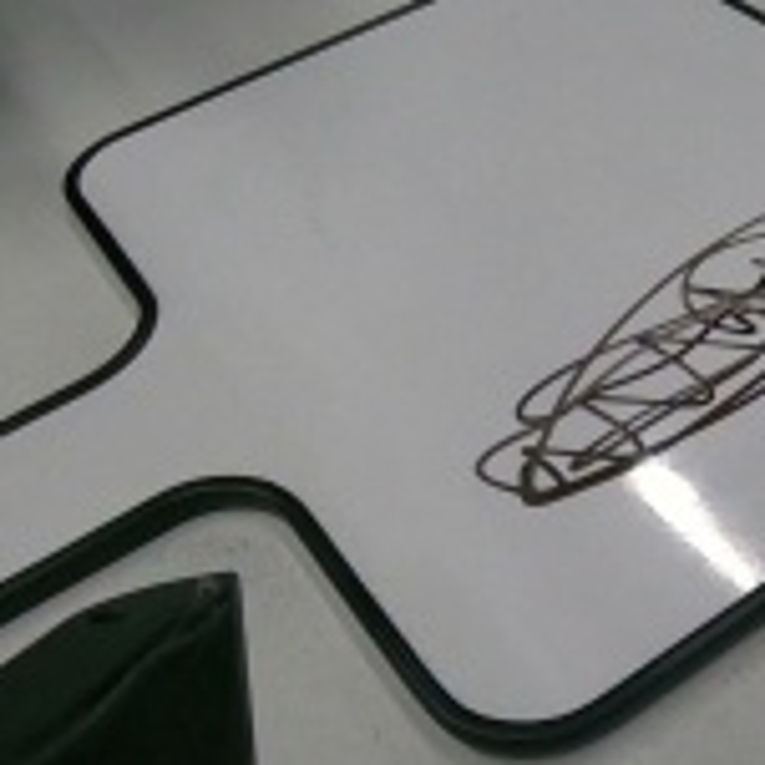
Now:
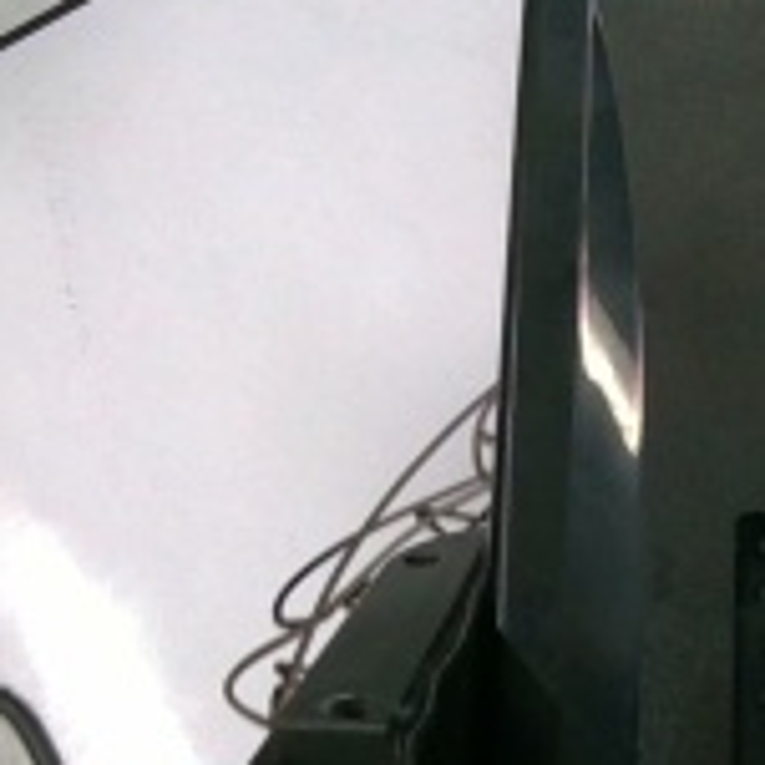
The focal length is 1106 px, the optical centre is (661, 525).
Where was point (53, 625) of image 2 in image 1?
[309, 438]
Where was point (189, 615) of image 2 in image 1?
[436, 424]
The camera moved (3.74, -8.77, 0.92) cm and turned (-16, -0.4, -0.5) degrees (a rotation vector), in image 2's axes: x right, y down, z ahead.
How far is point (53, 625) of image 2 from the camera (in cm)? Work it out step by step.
Same point in image 1: (309, 438)
Lens distortion: small
With the camera's turn undone = (309, 438) rotated by (16, 0.4, 0.5) degrees = (297, 109)
Parallax in y = 109 - 625 = -516 px
Pixels from centre = 109 - 525 = -416 px
Depth = (focal length * move down - pixels from centre * move ahead) / parallax = (1106 * (-8.77) - (-416) * 0.92) / (-516) = (-9699.62 - (-382.72)) / (-516) = -9316.9 / (-516) = 18.1 cm
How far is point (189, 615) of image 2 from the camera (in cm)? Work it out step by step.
Same point in image 1: (436, 424)
Lens distortion: small
With the camera's turn undone = (436, 424) rotated by (16, 0.4, 0.5) degrees = (431, 94)
Parallax in y = 94 - 615 = -521 px
Pixels from centre = 94 - 525 = -431 px
Depth = (focal length * move down - pixels from centre * move ahead) / parallax = (1106 * (-8.77) - (-431) * 0.92) / (-521) = (-9699.62 - (-396.52)) / (-521) = -9303.1 / (-521) = 17.9 cm
